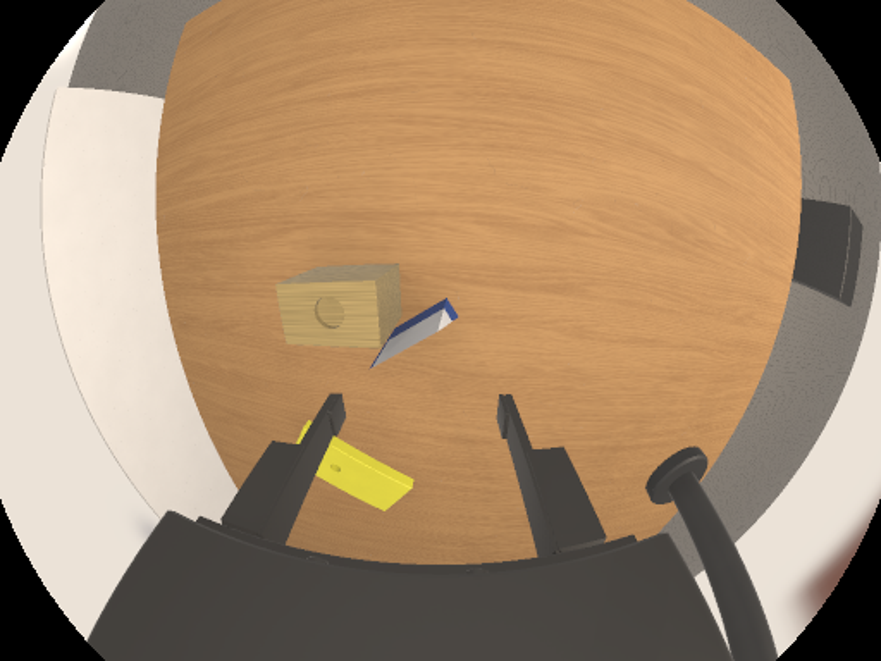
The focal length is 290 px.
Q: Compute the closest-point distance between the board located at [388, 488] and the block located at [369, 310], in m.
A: 0.117
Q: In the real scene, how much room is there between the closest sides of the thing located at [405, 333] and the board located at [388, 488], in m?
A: 0.131
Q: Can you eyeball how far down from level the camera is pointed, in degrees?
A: 67
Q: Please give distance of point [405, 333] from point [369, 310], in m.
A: 0.037
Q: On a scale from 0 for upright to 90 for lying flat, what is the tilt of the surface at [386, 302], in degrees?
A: 0
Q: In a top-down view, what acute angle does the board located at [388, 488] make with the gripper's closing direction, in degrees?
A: 34
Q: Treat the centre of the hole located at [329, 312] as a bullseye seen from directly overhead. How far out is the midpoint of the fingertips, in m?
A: 0.064
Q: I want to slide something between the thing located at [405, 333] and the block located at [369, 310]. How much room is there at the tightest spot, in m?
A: 0.005
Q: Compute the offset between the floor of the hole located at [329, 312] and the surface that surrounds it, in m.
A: 0.004
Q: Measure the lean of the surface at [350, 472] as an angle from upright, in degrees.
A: 89
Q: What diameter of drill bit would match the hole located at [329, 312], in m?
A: 0.019
